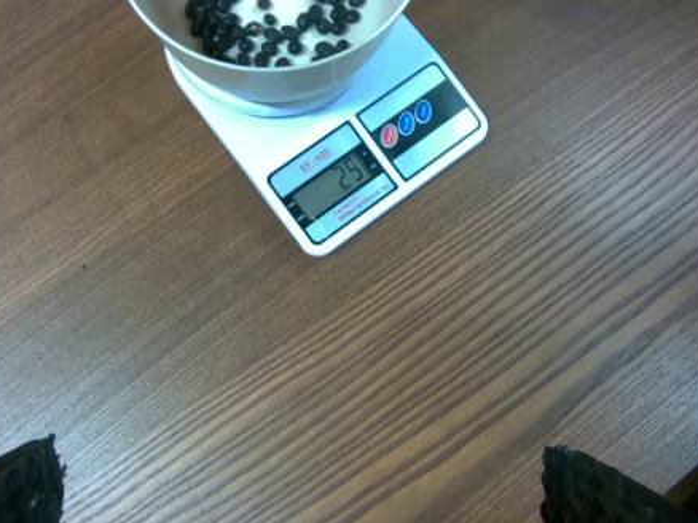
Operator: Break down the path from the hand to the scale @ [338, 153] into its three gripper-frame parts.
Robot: Right: 1.5 cm; up: 0.3 cm; forward: 26.6 cm.
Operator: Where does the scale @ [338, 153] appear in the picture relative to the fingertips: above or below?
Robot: Above.
